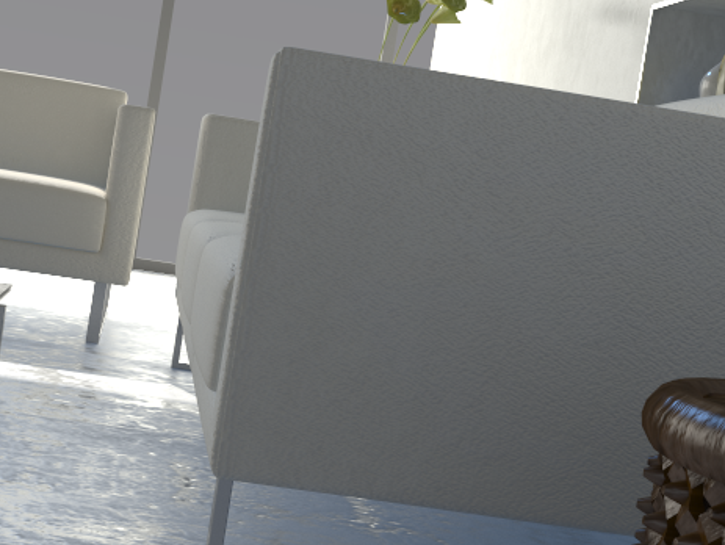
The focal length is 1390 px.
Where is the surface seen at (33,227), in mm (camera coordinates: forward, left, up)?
(3295, 793, 107)

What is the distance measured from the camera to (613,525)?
1.46 meters

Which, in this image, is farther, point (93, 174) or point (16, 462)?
point (93, 174)

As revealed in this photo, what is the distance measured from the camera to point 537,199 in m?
1.42

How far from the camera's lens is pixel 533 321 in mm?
1430

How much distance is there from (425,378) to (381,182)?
0.20 metres

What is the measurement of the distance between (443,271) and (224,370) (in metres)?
0.24

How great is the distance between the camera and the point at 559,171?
1.42m

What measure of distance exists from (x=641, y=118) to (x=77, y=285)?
11.7 ft

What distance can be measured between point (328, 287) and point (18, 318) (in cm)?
237

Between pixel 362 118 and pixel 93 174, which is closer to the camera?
pixel 362 118

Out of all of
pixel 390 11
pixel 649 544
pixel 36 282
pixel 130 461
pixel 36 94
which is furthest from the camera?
pixel 36 282

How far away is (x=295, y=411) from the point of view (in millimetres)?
1399

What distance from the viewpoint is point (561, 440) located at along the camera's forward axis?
1.44 meters

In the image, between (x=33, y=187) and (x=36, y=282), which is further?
(x=36, y=282)

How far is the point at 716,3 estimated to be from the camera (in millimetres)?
2669

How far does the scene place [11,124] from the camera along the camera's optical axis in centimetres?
385

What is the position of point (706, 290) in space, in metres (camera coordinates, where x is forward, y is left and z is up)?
(1.45, -0.35, -0.02)

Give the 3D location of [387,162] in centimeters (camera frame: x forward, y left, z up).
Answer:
(139, -2, 11)

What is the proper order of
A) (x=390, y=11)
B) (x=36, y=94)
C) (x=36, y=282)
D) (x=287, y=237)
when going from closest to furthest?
(x=287, y=237)
(x=390, y=11)
(x=36, y=94)
(x=36, y=282)

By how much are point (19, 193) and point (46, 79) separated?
2.26 feet

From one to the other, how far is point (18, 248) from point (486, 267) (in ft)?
6.95

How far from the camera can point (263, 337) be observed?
1.39 metres
